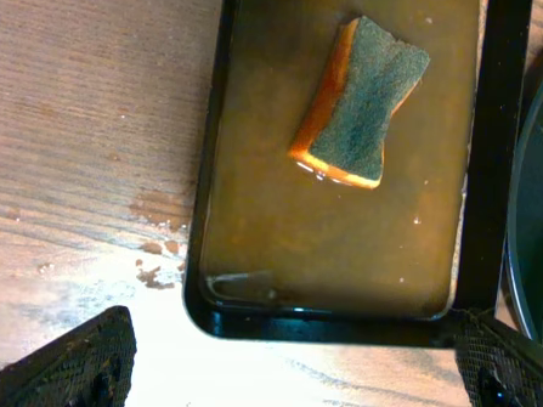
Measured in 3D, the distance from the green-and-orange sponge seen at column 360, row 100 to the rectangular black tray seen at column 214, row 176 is 3.8 inches.
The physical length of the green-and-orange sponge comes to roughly 3.6 inches.
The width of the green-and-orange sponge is 1.9 inches.
